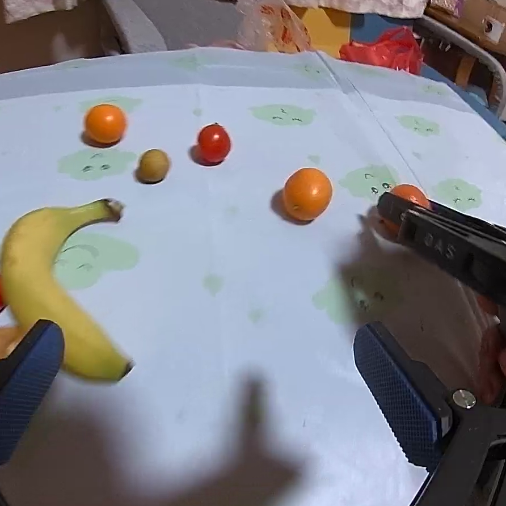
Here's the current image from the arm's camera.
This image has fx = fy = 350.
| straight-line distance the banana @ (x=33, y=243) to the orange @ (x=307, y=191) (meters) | 0.179 |
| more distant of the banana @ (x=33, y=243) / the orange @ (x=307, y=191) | orange |
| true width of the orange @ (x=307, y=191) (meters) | 0.034 |
